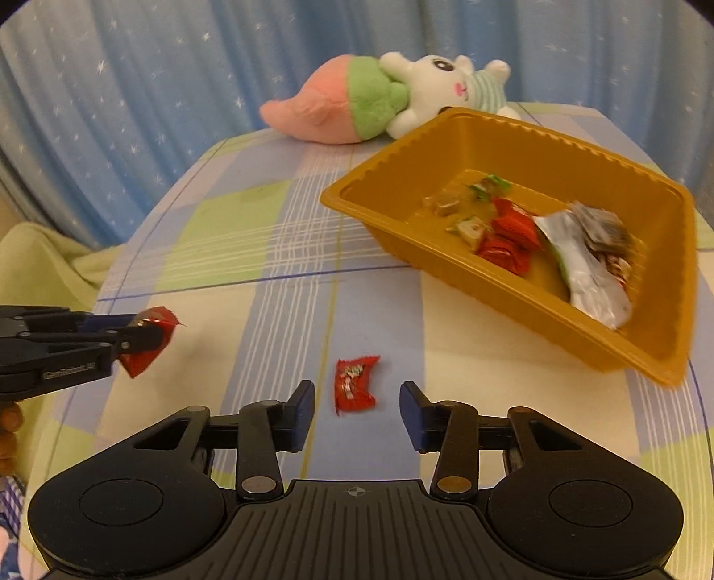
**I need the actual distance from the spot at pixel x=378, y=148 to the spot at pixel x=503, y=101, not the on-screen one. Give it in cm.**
20.2

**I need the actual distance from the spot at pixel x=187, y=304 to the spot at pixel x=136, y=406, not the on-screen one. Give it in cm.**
11.7

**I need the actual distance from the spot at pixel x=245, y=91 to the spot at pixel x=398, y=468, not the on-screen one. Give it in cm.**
73.2

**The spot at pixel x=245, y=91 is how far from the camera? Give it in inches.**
22.7

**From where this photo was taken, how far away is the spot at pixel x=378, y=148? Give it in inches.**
16.7

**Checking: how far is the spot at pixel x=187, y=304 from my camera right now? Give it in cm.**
31.3

